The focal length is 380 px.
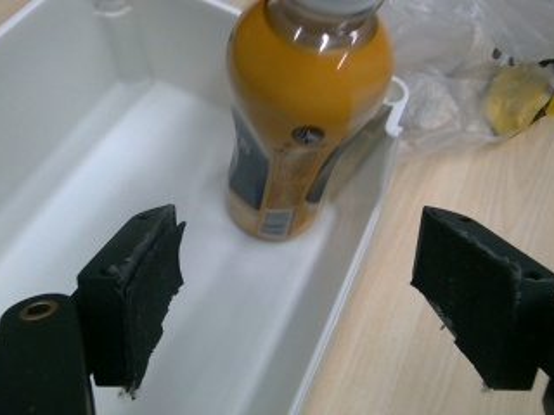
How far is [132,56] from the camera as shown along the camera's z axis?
0.817 ft

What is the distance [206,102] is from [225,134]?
0.029m

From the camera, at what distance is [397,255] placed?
23.6 cm

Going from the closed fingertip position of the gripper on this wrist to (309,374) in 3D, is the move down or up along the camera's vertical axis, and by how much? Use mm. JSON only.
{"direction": "down", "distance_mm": 73}

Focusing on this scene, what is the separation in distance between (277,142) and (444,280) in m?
0.074

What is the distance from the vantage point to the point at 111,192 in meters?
0.230

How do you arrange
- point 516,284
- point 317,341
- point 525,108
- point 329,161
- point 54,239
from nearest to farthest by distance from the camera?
point 516,284 < point 329,161 < point 317,341 < point 54,239 < point 525,108

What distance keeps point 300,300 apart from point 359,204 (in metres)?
0.066

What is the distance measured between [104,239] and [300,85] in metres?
0.159

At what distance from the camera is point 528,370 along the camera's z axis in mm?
73

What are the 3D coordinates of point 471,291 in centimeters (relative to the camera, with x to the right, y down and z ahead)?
(4.1, 1.8, 8.1)

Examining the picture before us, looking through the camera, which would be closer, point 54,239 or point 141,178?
point 54,239

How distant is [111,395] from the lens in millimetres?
186

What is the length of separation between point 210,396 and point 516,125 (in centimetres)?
26.7

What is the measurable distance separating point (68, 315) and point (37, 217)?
0.623 feet

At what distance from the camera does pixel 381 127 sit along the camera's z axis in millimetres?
188

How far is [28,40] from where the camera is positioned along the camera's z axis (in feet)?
0.615

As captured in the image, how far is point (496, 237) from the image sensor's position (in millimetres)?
83

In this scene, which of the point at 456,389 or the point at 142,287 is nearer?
the point at 142,287

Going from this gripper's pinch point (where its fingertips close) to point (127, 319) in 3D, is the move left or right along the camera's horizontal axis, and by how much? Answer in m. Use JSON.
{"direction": "left", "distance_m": 0.034}

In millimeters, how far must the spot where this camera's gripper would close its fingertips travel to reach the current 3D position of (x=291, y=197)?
72

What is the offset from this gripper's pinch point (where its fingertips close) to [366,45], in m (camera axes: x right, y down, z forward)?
(0.021, -0.056, 0.003)

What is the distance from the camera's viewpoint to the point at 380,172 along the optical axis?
20.0cm

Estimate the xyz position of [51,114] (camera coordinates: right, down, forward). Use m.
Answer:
(-0.137, -0.056, 0.221)

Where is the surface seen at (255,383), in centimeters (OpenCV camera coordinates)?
(-1.2, 9.3, 19.7)

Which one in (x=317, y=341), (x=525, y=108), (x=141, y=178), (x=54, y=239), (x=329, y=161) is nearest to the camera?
(x=329, y=161)

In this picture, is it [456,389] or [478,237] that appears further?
[456,389]
